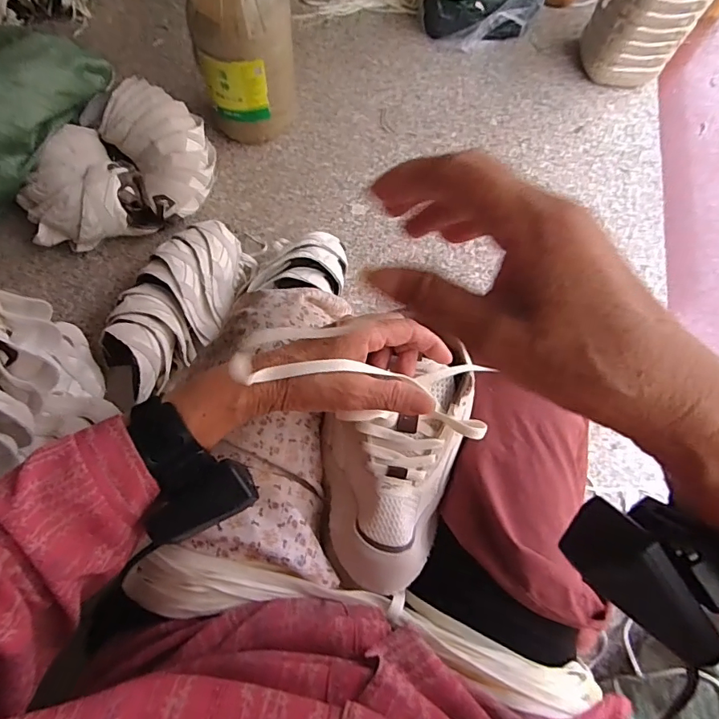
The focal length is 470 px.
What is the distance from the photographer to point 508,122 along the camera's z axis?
1160 millimetres

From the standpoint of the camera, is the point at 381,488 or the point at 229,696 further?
the point at 381,488

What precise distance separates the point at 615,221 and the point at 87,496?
3.704 feet

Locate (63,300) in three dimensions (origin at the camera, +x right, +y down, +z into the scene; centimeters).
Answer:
(-61.0, -12.1, 87.4)

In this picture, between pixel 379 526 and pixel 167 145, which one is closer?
pixel 379 526

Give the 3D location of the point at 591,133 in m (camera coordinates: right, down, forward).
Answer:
(0.534, -0.539, 1.166)

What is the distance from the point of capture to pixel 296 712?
0.213 m

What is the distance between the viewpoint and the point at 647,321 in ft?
0.561

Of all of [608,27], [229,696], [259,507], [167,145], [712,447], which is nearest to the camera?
[712,447]

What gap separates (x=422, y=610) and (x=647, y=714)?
46.6 cm

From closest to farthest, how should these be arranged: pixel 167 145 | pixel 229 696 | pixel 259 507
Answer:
1. pixel 229 696
2. pixel 259 507
3. pixel 167 145

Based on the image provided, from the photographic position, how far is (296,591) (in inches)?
13.84

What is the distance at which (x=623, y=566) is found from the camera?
0.636 ft

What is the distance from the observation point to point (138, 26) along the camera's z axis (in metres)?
1.289

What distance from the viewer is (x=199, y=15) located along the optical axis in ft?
2.695

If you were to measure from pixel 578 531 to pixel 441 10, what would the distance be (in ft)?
4.541

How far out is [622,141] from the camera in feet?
3.814

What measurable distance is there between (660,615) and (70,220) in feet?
3.305

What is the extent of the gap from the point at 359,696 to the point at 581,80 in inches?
56.52

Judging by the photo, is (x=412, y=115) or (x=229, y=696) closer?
(x=229, y=696)

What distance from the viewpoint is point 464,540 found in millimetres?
382

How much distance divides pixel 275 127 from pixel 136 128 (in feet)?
1.007

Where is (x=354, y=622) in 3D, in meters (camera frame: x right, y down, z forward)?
(-0.007, 0.171, 0.311)
